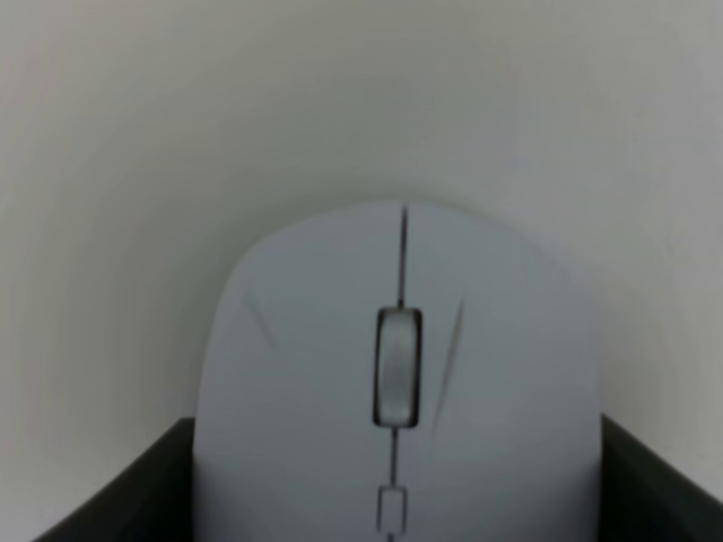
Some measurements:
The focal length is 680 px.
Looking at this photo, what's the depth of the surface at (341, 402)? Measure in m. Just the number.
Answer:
0.089
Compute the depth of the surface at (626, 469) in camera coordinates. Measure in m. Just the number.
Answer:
0.088
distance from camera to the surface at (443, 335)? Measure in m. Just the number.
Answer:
0.090
